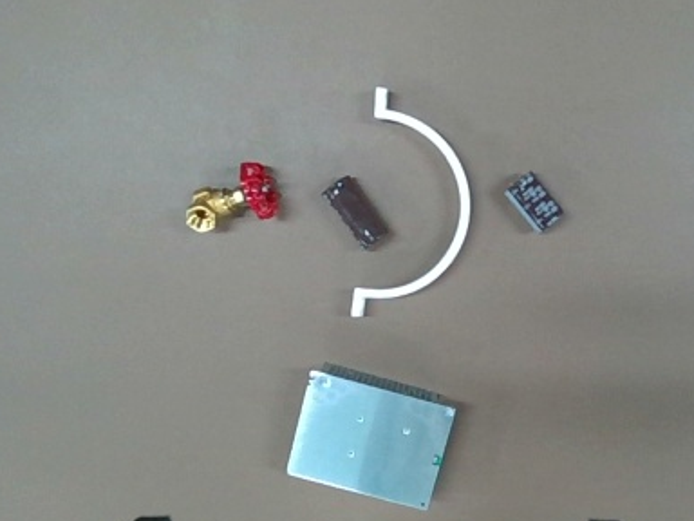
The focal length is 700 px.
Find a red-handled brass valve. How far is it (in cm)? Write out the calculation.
Location: (259, 196)
Endpoints: (190, 205), (275, 186)
Apparent size = √((275 - 190)² + (205 - 186)²) = 87 px
Physical size ≈ 7.4 cm
Distance from the camera = focal length × physical size / apparent size = 700 × 7.4 / 87 = 59.5 cm
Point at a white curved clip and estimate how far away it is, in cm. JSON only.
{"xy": [384, 113], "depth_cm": 59.2}
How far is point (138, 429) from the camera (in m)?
0.657
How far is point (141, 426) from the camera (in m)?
0.656
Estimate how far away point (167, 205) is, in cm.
62.9
